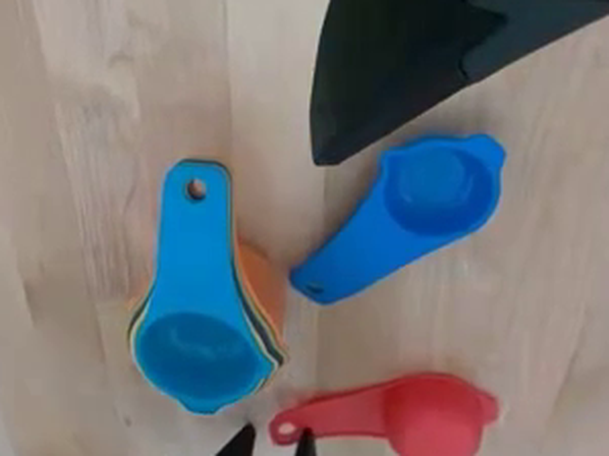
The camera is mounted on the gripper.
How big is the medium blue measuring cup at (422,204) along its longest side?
110 mm.
